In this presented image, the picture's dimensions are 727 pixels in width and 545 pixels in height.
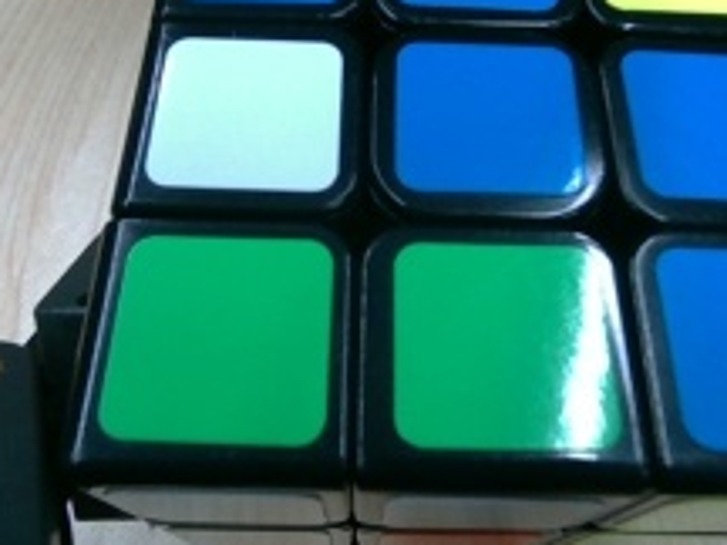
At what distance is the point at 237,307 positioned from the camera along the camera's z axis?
6.3 centimetres

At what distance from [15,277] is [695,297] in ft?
0.500

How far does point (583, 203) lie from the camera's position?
66mm

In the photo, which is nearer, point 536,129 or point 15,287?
point 536,129

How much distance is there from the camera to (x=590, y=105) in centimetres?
7.0

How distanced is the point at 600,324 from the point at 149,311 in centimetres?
3.8

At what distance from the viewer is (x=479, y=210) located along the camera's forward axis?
0.066 m

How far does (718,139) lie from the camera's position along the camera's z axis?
0.068m

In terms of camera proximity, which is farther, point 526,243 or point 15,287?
point 15,287

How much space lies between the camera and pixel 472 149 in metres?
0.068

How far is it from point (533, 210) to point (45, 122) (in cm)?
16.2

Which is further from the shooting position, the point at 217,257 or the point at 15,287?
the point at 15,287

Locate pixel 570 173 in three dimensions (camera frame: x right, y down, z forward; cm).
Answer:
(1.9, -0.9, 6.7)

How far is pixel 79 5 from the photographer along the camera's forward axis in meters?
0.211

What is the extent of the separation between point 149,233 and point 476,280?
0.029 m

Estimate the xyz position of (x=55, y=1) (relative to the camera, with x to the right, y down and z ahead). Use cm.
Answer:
(-9.0, -7.9, 21.2)

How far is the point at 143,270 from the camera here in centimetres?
6.5

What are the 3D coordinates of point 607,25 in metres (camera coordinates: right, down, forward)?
(0.026, -0.026, 0.075)

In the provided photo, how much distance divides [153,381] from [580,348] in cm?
3.5

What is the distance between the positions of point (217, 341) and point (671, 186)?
4.3 centimetres

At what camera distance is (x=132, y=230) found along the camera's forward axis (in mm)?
66
